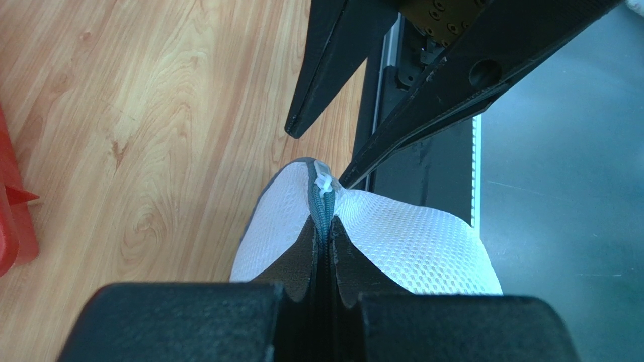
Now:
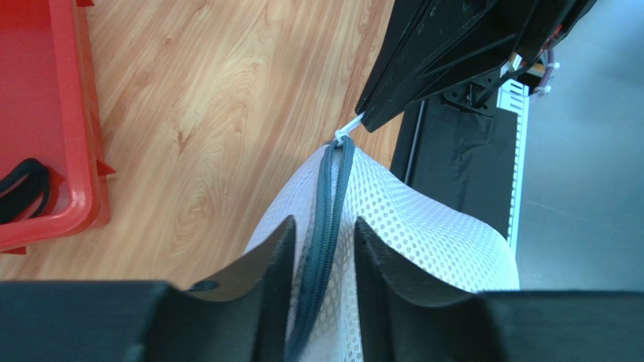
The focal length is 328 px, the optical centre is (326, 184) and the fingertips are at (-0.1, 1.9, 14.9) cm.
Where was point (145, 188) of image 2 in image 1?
[79, 211]
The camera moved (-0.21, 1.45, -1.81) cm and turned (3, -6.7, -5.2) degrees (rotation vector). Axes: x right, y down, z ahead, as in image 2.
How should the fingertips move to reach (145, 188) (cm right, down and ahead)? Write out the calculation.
Same point in image 1: (79, 211)
Lens distortion: small
Without the rotation = (79, 211) rotated by (-3, 6.7, 5.2) degrees = (132, 206)
Shift in y = 206 - 188 = 18 px
Pixels from centre = 206 - 184 = 22 px
Depth = (focal length × move down - pixels from centre × move ahead) / shift = (328 × 1.45 - 22 × (-1.81)) / 18 = (475.6 - (-39.82)) / 18 = 515.42 / 18 = 28.6 cm
Right of the camera ≈ -15.9 cm
Down from the camera ≈ 0.4 cm
From the fingertips = (right, down, depth) - fingertips = (-15.9, 0.4, 28.6) - (-0.1, 1.9, 14.9) = (-15.8, -1.5, 13.7) cm
Would the fingertips close on that exact spot? no
